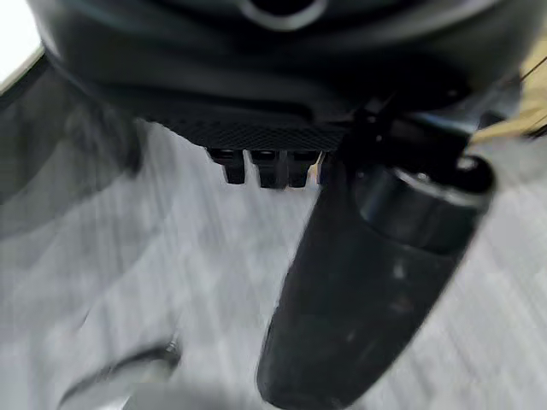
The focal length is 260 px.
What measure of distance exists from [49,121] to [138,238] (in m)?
0.50

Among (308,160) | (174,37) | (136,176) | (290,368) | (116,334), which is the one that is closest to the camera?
(174,37)

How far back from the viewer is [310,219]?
0.214 feet

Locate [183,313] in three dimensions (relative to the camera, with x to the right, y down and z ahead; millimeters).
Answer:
(-239, 223, 593)

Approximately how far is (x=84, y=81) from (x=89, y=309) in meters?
0.69

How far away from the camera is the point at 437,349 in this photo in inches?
26.24

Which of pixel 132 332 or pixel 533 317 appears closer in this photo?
pixel 132 332

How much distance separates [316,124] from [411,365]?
0.75 metres

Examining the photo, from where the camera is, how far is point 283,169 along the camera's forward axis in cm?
15.2

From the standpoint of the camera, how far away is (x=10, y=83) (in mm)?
302

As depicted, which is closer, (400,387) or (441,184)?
(441,184)

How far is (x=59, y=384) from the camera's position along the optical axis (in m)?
0.50

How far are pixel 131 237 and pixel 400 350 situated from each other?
28.10 inches

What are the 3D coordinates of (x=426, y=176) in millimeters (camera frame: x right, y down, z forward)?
(23, -7, 43)

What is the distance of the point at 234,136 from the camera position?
78mm

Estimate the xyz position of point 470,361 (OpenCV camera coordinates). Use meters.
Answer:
(0.470, 0.374, 0.671)

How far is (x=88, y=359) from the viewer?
0.52 meters

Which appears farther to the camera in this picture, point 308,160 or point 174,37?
point 308,160

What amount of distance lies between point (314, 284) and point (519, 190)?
1286mm

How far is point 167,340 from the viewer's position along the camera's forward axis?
0.56m

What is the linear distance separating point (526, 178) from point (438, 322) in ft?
2.57

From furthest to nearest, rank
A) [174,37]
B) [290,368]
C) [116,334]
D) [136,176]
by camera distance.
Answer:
[136,176]
[116,334]
[290,368]
[174,37]

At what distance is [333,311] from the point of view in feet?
0.20
